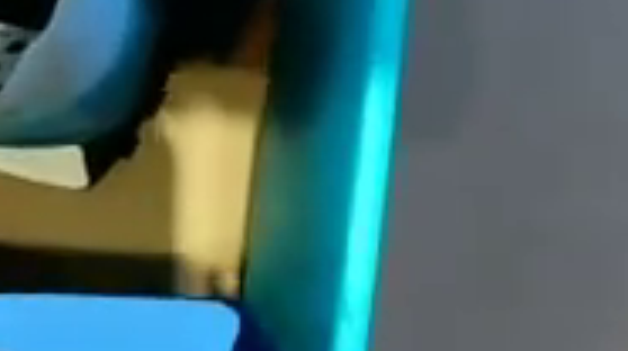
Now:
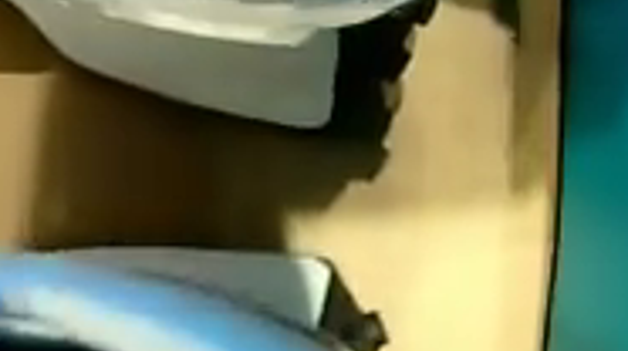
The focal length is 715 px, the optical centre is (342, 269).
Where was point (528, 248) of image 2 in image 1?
[228, 264]
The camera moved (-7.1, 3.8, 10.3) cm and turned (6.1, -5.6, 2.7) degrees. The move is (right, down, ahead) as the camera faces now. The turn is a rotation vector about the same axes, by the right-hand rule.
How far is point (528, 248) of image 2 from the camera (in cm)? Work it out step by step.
Match in image 1: (228, 264)
Lens distortion: small
With the camera's turn undone = (228, 264) rotated by (-6.1, 5.6, -2.7) degrees = (300, 344)
Disparity in x = 300 - 528 = -228 px
Pixels from centre = 300 - 342 = -42 px
Depth = (focal length * move right - pixels from centre * move ahead) / disparity = (715 * (-7.1) - (-42) * 10.3) / (-228) = (-5076.5 - (-432.6)) / (-228) = -4643.9 / (-228) = 20.4 cm
